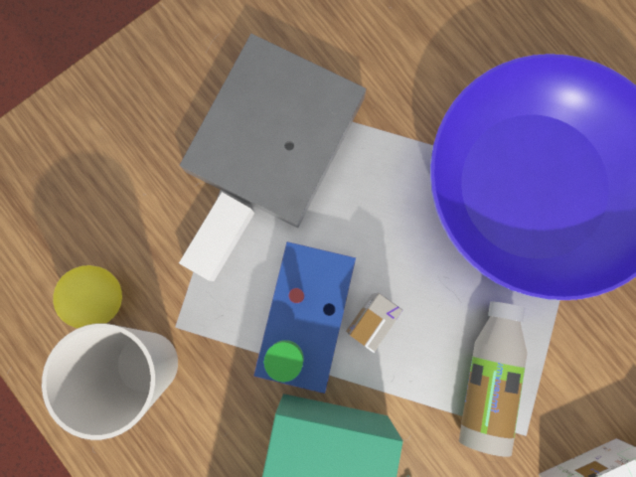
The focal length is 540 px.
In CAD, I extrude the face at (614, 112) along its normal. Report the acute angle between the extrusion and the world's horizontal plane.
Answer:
41°
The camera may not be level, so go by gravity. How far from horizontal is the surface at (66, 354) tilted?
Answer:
83°
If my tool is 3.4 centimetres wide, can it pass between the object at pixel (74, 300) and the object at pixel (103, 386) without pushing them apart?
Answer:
No
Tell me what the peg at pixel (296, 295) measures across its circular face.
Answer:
1.2 centimetres
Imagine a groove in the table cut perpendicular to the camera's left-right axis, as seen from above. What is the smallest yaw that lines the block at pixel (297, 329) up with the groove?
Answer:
14°
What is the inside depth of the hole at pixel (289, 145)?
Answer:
0.6 centimetres
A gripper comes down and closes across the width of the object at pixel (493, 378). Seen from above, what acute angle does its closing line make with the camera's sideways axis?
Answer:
12°
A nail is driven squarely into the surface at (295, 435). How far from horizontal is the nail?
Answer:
90°
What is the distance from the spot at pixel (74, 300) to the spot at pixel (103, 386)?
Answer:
7.9 centimetres
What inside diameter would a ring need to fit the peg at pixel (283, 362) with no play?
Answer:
3.2 centimetres
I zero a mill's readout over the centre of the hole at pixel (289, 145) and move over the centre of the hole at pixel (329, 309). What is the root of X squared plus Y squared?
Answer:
15.5 centimetres
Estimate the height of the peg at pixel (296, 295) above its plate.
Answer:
2.9 centimetres
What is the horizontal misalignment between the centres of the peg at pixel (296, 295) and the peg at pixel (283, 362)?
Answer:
5.6 centimetres
